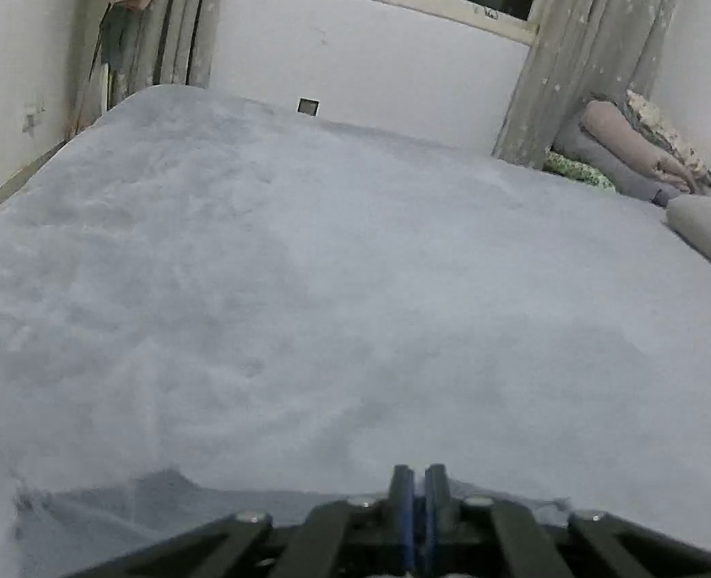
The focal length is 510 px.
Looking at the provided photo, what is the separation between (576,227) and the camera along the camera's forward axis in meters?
0.91

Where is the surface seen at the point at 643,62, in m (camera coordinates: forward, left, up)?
(2.154, -1.449, 1.250)

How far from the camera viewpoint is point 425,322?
467mm

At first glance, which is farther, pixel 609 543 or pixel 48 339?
pixel 48 339

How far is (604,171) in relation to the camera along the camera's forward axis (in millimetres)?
1921

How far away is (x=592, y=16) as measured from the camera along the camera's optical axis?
197.2 centimetres

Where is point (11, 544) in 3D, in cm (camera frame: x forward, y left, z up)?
(18.5, 17.8, -11.7)

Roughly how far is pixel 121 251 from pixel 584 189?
121.2 cm

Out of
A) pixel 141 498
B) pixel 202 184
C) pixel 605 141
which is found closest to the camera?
pixel 141 498

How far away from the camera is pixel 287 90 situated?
2.14 m

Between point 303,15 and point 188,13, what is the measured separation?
50.3 centimetres

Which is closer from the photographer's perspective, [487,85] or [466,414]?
[466,414]

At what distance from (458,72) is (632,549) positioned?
7.931 feet

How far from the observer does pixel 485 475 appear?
31.0 centimetres

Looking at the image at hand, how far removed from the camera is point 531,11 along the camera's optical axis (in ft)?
7.22

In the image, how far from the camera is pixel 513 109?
7.415ft

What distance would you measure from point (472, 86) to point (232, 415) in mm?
2279
